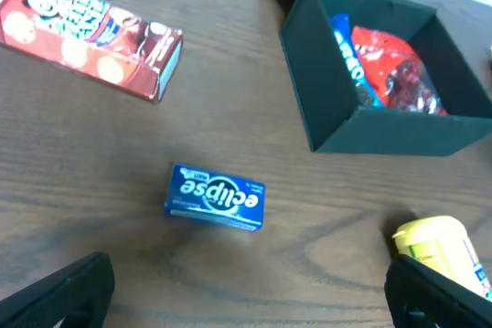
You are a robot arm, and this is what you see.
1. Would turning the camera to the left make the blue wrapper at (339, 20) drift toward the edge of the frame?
yes
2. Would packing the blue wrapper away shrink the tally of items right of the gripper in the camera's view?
yes
